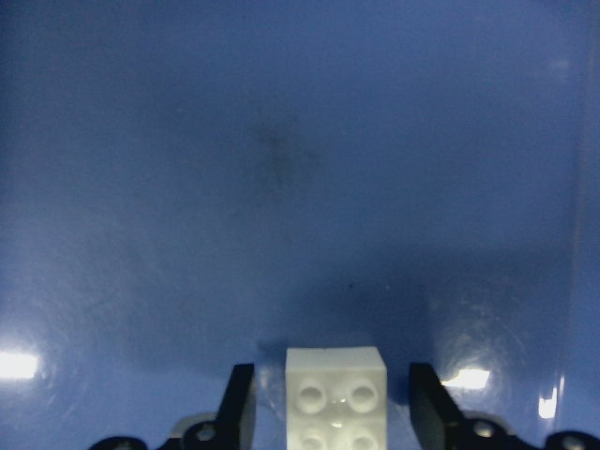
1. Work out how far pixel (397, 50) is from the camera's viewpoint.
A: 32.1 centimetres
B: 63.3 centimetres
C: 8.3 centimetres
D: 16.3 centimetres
D
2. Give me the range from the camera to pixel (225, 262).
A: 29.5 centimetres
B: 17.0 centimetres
B
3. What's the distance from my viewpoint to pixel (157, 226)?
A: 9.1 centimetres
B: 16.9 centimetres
B
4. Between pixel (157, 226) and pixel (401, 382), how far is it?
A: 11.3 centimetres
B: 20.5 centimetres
A
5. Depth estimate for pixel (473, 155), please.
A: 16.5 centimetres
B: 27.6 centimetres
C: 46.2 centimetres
A
